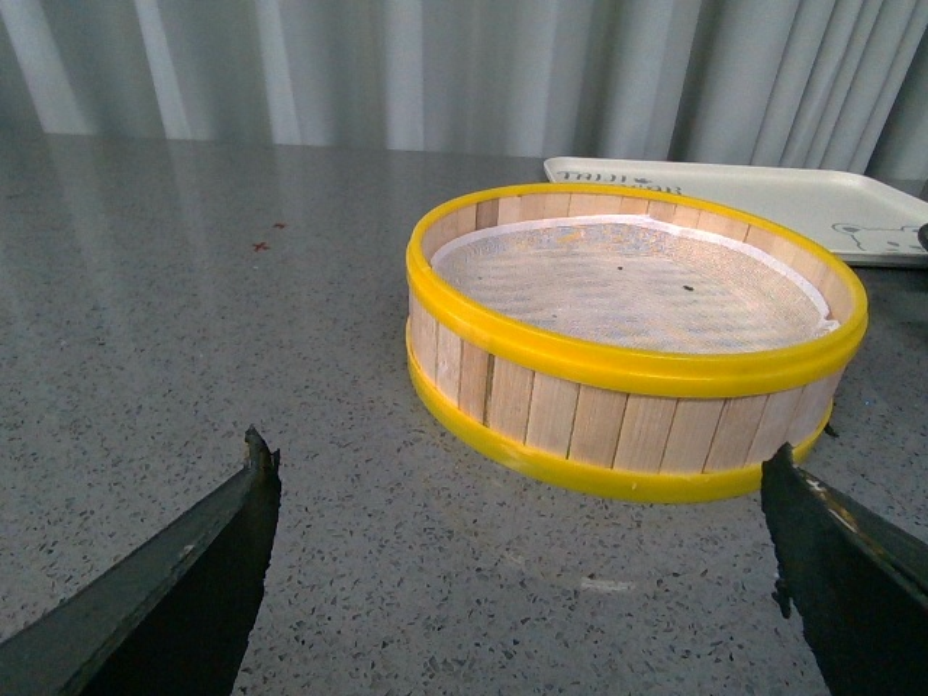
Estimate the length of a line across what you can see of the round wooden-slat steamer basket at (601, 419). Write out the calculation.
Real span ~ 18.2 cm
Opposite edges: (411, 305), (839, 380)
Span in pixels = sqrt((839 - 411)**2 + (380 - 305)**2) = 435 px
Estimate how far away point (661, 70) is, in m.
0.677
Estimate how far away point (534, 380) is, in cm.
21.9
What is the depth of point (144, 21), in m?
0.649
